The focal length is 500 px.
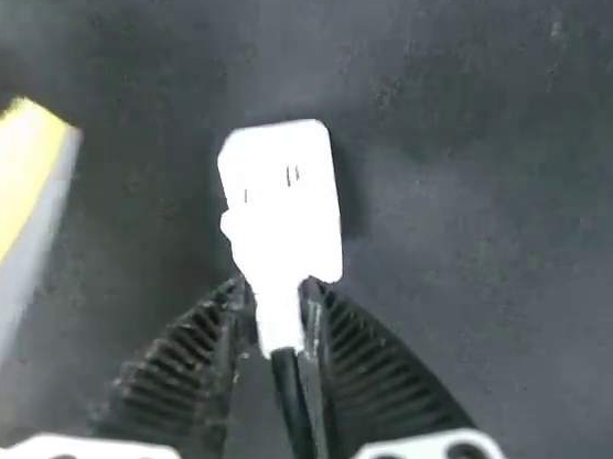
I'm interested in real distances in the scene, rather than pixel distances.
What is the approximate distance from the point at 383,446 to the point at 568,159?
4.53 inches

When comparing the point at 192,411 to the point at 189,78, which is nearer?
the point at 192,411

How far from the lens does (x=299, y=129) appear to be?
0.141 metres

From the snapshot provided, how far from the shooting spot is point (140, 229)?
170 mm

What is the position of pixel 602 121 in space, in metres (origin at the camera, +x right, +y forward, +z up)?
(0.086, 0.145, 0.031)

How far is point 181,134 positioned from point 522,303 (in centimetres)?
13.4

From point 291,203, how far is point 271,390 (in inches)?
4.47

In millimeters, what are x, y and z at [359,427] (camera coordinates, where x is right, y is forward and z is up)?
(9, 84, -33)

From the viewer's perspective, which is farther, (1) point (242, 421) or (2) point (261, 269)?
(1) point (242, 421)

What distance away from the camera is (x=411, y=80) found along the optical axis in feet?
0.459

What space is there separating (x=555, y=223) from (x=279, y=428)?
148 mm

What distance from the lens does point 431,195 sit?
16.0 cm

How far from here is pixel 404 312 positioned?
188mm

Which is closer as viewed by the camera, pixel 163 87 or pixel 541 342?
pixel 163 87

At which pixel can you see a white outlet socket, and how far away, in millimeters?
[279, 200], 131 millimeters

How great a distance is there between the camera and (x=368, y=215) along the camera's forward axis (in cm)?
16.5

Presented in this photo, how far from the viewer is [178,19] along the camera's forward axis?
132 mm

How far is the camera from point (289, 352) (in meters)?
0.128
